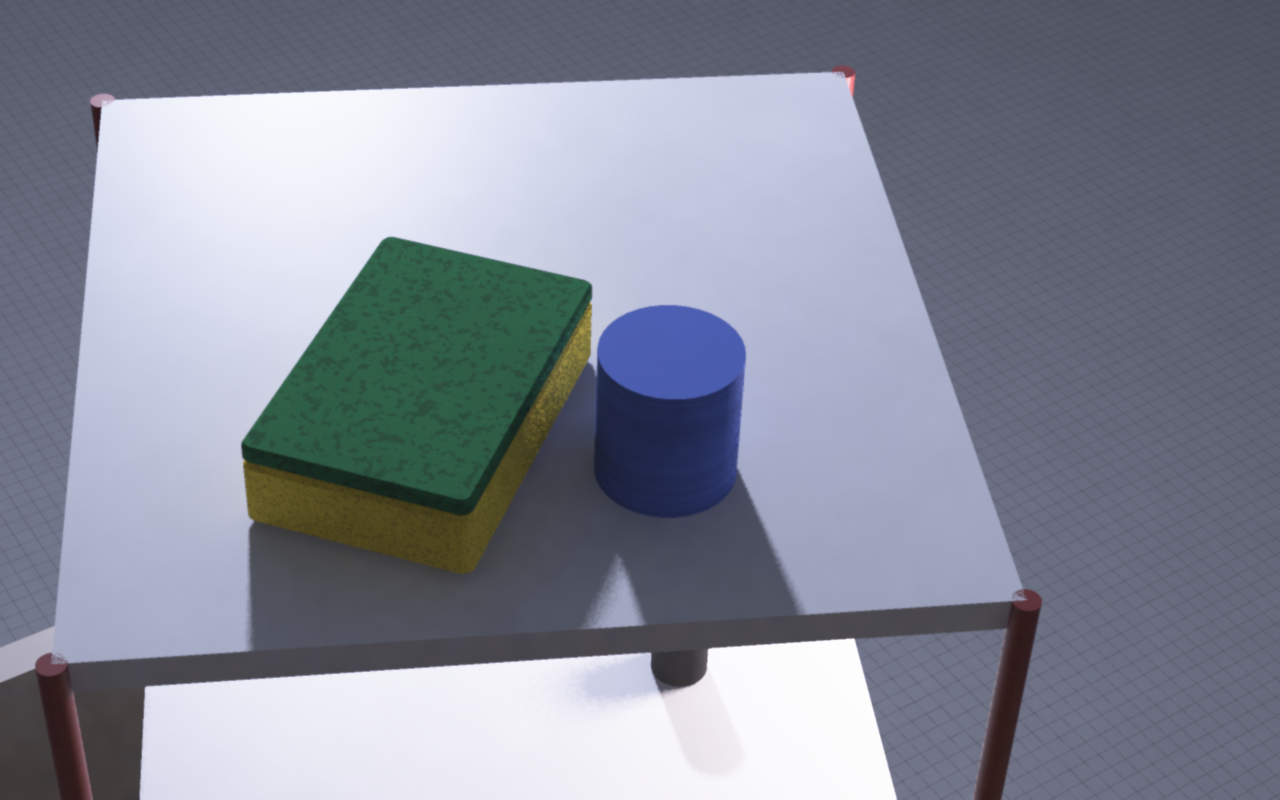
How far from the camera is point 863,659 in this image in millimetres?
2282

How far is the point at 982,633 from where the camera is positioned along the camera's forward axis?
2.31m

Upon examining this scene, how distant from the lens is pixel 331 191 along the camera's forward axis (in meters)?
0.78

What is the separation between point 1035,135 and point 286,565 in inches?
96.54

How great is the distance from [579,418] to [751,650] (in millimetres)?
210

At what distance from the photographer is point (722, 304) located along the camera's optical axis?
0.74 m

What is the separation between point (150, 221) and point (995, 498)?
1.79 meters

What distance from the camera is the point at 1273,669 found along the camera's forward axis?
90.18 inches

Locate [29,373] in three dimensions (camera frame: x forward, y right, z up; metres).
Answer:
(2.567, -0.670, 0.029)

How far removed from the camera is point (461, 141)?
80.4cm

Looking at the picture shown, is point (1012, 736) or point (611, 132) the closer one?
point (1012, 736)

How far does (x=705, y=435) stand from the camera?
2.124 ft

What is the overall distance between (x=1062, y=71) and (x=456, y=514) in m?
2.60

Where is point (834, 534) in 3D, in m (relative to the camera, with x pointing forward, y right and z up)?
(0.662, 0.055, -0.038)

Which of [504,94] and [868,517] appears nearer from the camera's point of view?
[868,517]

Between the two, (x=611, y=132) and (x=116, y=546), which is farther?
(x=611, y=132)

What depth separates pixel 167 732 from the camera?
0.84 meters
